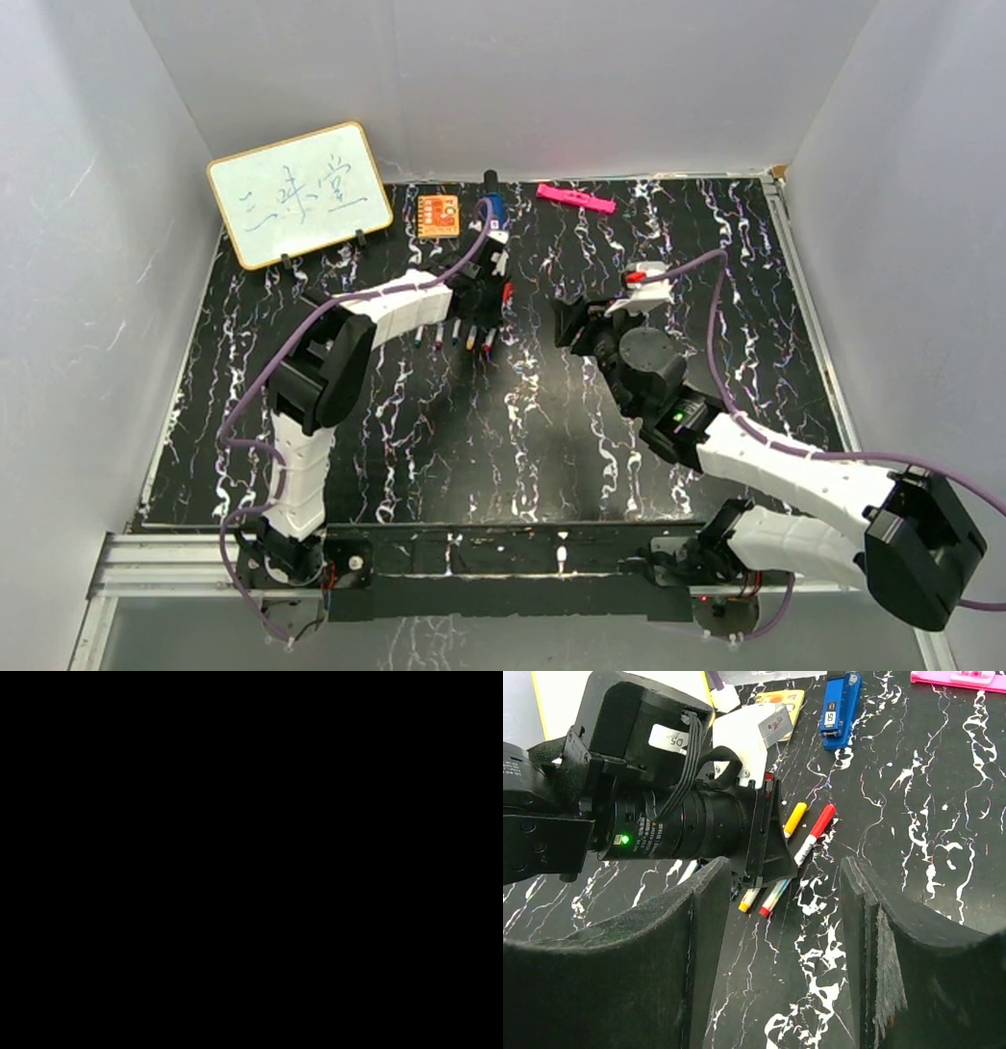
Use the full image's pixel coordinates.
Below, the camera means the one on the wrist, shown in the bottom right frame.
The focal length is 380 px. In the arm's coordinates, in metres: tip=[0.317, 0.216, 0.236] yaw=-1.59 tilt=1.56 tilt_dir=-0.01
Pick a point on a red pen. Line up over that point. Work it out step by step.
Red pen: pixel (816, 828)
Going straight down, the gripper lands at: (883, 996)
Gap right in the picture: about -0.045 m
Gap up in the picture: about 0.173 m
Picture right, in the arm's axes = (cos(yaw), sin(yaw)) = (cos(-1.59), sin(-1.59)) = (-0.019, -1.000)
Picture up, in the arm's axes = (-sin(yaw), cos(yaw)) = (1.000, -0.019)
Move = gap right * picture right + gap up * picture up = -0.045 * (-0.019, -1.000) + 0.173 * (1.000, -0.019) = (0.174, 0.042) m
Target = tip + move = (0.317, 0.216) + (0.174, 0.042) = (0.491, 0.258) m
Distance to move = sqrt(0.174^2 + 0.042^2) = 0.179 m
Already lined up (within 0.02 m)? 0.179 >= 0.02, so no
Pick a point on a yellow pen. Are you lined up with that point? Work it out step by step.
Yellow pen: pixel (793, 819)
Going straight down, the gripper lands at: (883, 996)
Gap right in the picture: about -0.073 m
Gap up in the picture: about 0.195 m
Picture right, in the arm's axes = (cos(yaw), sin(yaw)) = (cos(-1.59), sin(-1.59)) = (-0.019, -1.000)
Picture up, in the arm's axes = (-sin(yaw), cos(yaw)) = (1.000, -0.019)
Move = gap right * picture right + gap up * picture up = -0.073 * (-0.019, -1.000) + 0.195 * (1.000, -0.019) = (0.196, 0.069) m
Target = tip + move = (0.317, 0.216) + (0.196, 0.069) = (0.513, 0.285) m
Distance to move = sqrt(0.196^2 + 0.069^2) = 0.208 m
Lined up (within 0.02 m)? 0.208 >= 0.02, so no
